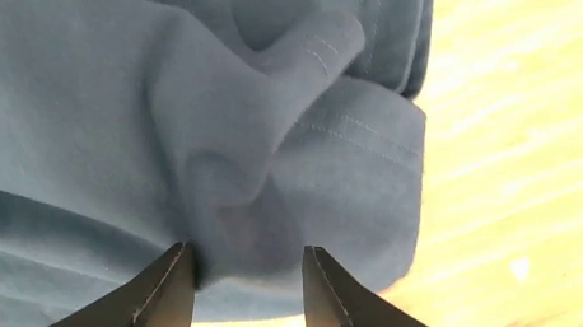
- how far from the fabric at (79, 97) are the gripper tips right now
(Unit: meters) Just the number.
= 0.065
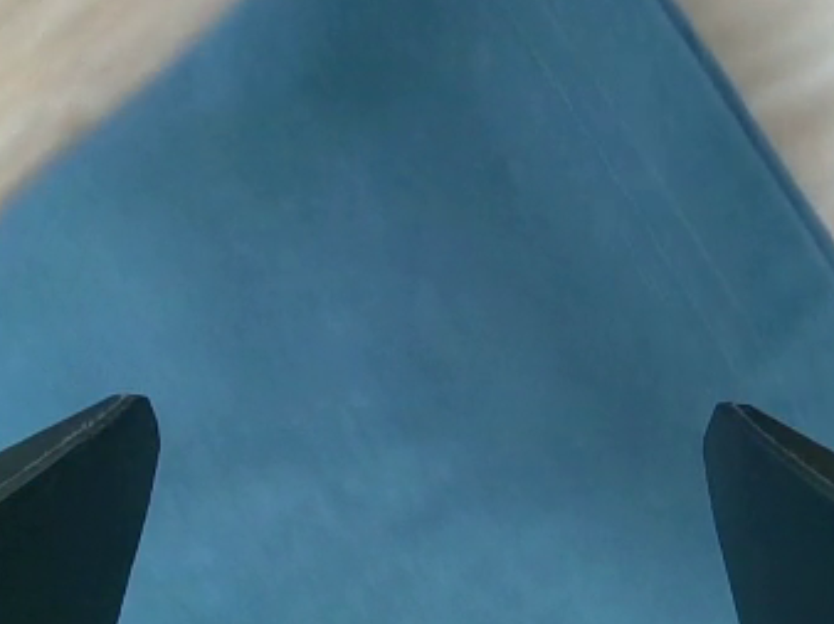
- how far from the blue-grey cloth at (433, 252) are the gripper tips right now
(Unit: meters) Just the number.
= 0.036
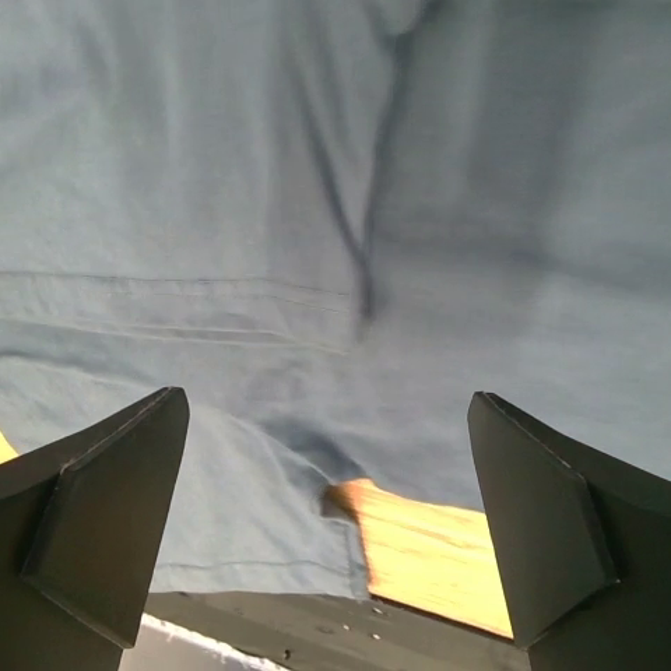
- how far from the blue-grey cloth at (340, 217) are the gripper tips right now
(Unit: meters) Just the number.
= 0.066
